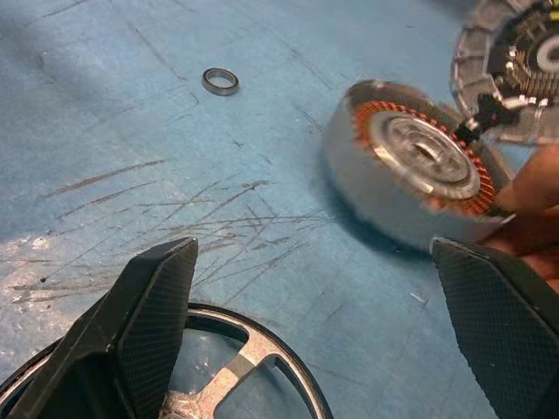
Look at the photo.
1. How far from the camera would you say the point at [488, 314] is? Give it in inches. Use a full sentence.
The point at [488, 314] has a depth from the camera of 2.9 inches.
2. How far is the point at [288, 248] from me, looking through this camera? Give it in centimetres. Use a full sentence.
The point at [288, 248] lies at roughly 14.2 centimetres from the camera.
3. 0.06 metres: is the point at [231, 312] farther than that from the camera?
yes
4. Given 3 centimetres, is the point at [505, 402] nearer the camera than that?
no
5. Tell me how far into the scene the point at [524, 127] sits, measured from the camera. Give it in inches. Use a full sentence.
The distance from the camera to the point at [524, 127] is 6.0 inches.
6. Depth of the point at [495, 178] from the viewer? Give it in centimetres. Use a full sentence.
From the viewpoint of this photo, the point at [495, 178] is 17.0 centimetres away.
